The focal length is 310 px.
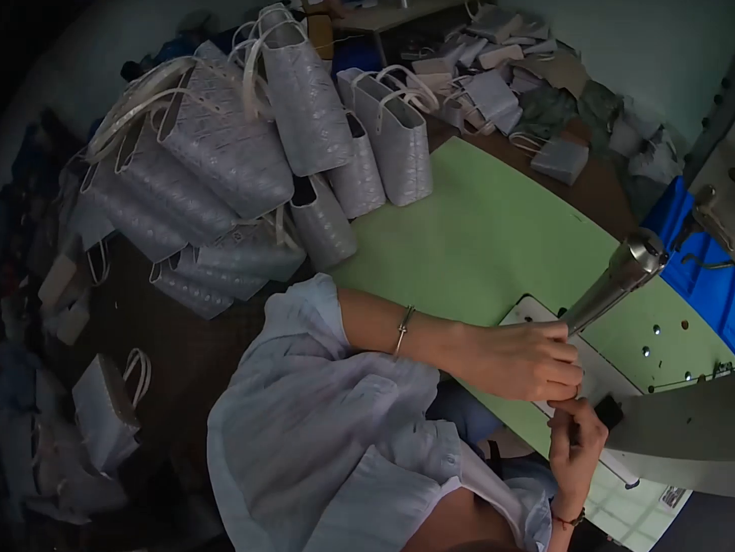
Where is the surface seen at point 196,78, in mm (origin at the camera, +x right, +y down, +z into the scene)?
(-299, -324, 383)

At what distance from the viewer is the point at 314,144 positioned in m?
0.477

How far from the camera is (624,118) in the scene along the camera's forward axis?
1.389 metres

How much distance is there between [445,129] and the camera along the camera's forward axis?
0.898 m

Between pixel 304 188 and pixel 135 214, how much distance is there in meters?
0.329

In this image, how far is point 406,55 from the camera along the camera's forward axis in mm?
2020

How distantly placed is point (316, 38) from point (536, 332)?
2.334 meters

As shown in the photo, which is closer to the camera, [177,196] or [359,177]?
[177,196]

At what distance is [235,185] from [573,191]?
161.4 centimetres

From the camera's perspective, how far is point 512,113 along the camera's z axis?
1646 mm

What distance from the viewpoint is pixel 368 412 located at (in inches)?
10.02

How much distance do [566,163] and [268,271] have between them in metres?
1.646

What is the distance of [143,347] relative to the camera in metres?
1.369

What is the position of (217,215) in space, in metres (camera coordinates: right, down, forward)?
(-0.278, -0.109, 0.516)

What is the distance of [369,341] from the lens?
0.325 metres

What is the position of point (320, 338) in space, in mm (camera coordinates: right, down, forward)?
(-49, 64, 315)

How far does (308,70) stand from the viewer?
340 millimetres

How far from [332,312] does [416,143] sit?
427 mm

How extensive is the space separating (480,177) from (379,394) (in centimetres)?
69.4

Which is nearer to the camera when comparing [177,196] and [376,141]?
[177,196]
